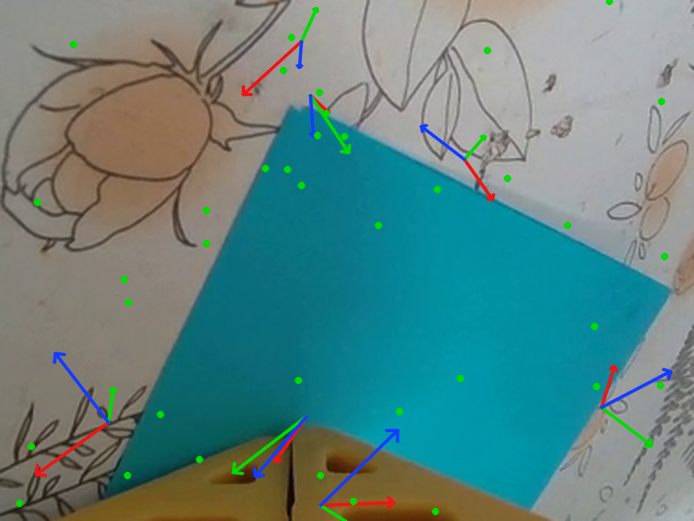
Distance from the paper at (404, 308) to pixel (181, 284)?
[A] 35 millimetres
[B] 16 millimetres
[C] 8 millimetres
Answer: [A] 35 millimetres
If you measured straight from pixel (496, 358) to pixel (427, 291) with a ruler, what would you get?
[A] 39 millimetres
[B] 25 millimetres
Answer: [B] 25 millimetres
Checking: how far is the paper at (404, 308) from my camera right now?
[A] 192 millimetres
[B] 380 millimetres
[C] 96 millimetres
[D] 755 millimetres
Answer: [C] 96 millimetres
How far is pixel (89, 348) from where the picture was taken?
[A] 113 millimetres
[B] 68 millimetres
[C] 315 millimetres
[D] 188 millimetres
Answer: [B] 68 millimetres
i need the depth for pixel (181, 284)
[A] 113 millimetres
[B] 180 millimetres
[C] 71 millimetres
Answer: [C] 71 millimetres
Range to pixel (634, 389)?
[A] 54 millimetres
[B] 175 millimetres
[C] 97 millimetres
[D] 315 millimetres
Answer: [B] 175 millimetres
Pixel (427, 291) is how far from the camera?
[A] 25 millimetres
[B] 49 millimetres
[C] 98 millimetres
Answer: [C] 98 millimetres
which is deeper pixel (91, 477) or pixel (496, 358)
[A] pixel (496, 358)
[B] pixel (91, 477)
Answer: [A] pixel (496, 358)
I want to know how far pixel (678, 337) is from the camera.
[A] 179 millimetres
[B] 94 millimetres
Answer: [A] 179 millimetres
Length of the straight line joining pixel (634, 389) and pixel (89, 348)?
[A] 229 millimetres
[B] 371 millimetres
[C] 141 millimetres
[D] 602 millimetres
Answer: [C] 141 millimetres
